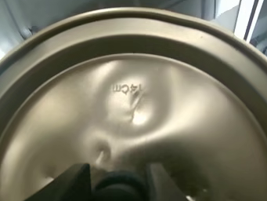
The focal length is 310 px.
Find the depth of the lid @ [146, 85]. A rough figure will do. Roughly 15 centimeters
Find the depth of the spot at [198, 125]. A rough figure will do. Roughly 14 centimeters
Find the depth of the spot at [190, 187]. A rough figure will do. Roughly 14 centimeters
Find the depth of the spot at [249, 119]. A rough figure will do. Roughly 14 centimeters
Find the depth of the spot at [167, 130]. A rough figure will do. Roughly 14 centimeters
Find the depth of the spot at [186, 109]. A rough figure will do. Roughly 15 centimeters
